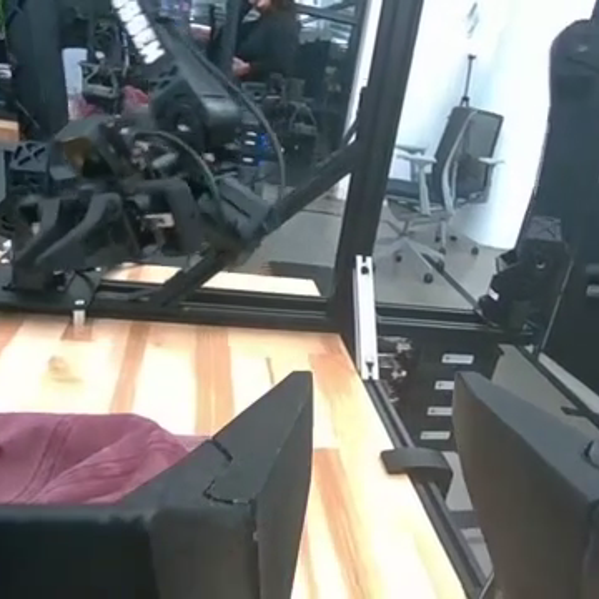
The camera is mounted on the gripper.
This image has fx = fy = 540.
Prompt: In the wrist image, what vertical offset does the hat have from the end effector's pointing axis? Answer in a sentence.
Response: According to the wrist camera, the hat sits relative to the claw's center line at 151 mm down.

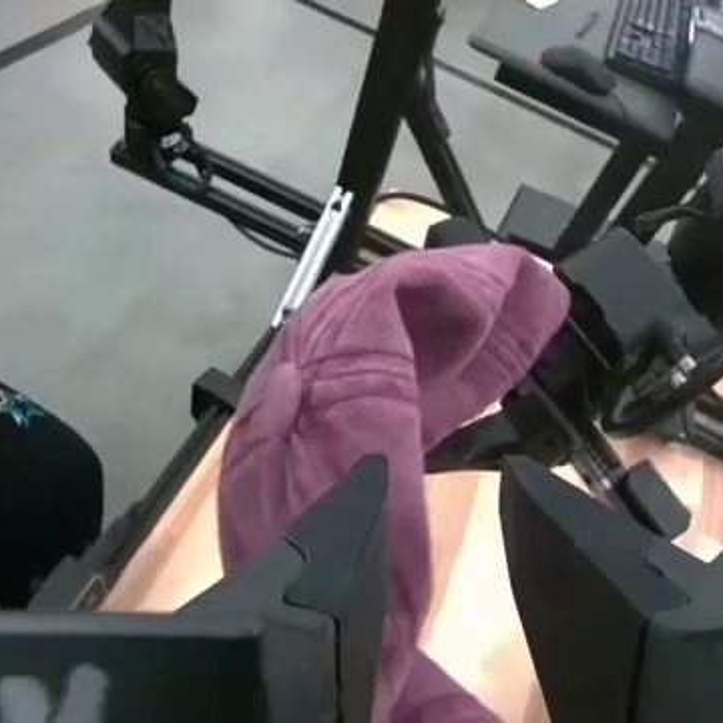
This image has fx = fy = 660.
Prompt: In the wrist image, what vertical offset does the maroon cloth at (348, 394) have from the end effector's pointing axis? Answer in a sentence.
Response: According to the wrist camera, the maroon cloth sits relative to the claw's center line at 5 mm up.

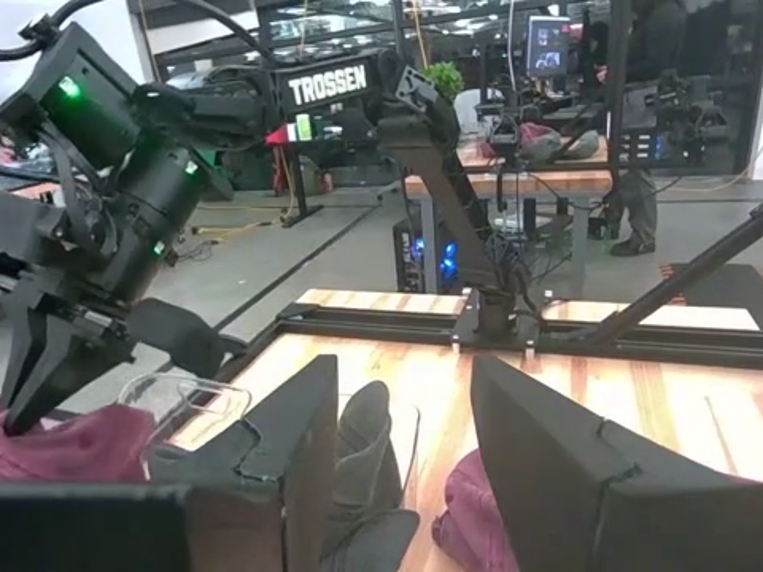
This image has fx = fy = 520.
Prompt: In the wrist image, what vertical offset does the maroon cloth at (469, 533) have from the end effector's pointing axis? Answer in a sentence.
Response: According to the wrist camera, the maroon cloth at (469, 533) sits relative to the claw's center line at 275 mm down.

